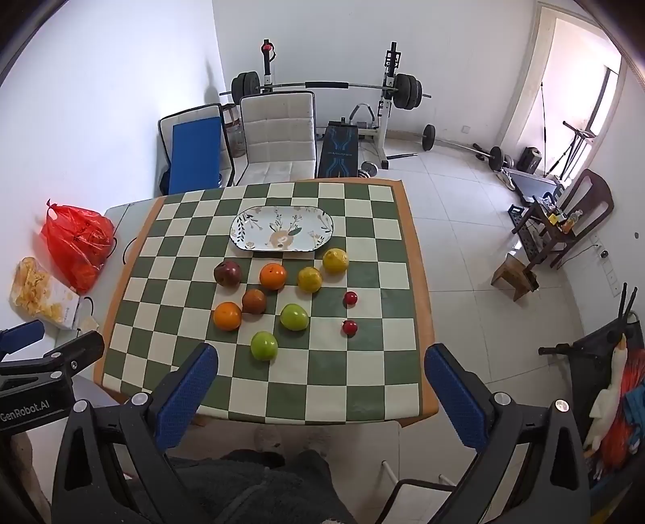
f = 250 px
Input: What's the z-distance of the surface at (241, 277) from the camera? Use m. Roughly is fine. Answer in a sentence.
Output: The range from the camera to the surface at (241, 277) is 0.57 metres.
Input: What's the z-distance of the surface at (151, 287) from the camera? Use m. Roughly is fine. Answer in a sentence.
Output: The range from the camera to the surface at (151, 287) is 0.58 metres.
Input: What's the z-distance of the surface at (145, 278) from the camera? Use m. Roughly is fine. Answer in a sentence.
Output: The range from the camera to the surface at (145, 278) is 0.59 metres.
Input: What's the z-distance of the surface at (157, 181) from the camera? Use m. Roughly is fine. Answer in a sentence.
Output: The range from the camera to the surface at (157, 181) is 1.14 metres.
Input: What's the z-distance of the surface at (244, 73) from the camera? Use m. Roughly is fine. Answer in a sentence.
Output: The range from the camera to the surface at (244, 73) is 1.41 metres.
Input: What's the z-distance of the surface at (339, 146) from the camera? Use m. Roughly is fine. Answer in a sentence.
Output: The range from the camera to the surface at (339, 146) is 1.82 metres.
